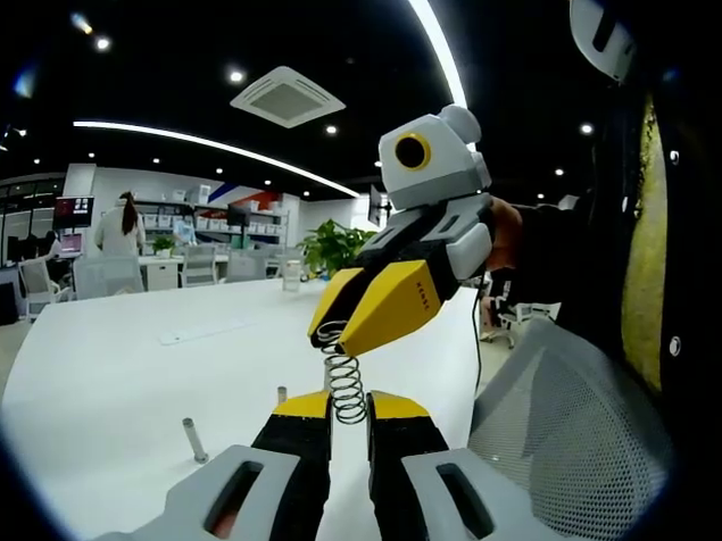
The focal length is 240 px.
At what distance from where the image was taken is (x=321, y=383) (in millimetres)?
367

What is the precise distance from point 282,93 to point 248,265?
7.250ft

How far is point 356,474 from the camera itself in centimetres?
18.3

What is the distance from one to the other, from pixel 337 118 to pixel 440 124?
3.836 meters

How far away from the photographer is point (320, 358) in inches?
18.29

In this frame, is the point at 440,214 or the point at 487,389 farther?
the point at 487,389

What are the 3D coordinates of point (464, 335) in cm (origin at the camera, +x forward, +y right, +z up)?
(66.4, 31.6, -19.6)

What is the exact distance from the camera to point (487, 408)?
300 mm

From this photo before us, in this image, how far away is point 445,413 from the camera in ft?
0.978

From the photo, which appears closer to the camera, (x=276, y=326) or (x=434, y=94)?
(x=276, y=326)

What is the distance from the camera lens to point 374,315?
3.60 inches

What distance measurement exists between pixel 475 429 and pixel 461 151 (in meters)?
0.371

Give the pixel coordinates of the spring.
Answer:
(347,389)

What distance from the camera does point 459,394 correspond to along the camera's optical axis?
34.7cm

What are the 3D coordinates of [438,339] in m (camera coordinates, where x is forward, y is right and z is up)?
(0.627, 0.216, -0.190)

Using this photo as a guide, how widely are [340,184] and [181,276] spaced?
4567 mm

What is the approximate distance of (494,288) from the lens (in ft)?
10.048

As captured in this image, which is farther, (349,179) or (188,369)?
(349,179)
